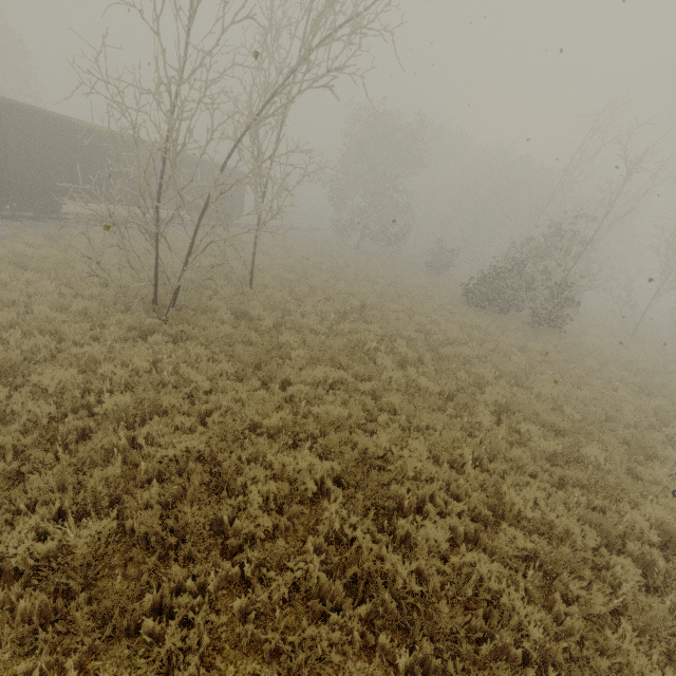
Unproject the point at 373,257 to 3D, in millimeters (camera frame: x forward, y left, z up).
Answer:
(33406, -3497, 7986)

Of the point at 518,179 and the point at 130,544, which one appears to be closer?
the point at 130,544

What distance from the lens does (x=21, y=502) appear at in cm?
412

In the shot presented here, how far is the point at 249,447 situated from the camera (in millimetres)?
5621

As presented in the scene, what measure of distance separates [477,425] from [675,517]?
11.8ft

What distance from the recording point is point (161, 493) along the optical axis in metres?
4.55

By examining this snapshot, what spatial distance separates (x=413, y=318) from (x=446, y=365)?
5.19 metres

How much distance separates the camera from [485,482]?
5934 millimetres

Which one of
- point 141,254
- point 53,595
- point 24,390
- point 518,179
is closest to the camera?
point 53,595

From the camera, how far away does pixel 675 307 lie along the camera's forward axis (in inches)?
1063

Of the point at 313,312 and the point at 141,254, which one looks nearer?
the point at 313,312

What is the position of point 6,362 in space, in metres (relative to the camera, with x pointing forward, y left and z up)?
(6.06, 5.94, -0.45)

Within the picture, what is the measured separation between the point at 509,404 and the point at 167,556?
8.60 meters

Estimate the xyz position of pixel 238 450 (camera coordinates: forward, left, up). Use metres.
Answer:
(5.43, 1.60, -1.81)

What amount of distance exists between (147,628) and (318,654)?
5.58ft

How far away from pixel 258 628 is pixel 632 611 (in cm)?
492

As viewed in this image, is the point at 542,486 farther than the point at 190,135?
No

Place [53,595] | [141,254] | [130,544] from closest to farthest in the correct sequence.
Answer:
1. [53,595]
2. [130,544]
3. [141,254]

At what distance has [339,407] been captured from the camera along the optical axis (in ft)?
22.9

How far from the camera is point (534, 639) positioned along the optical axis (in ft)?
12.4

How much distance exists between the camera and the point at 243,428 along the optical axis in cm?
610

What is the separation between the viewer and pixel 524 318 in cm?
2081
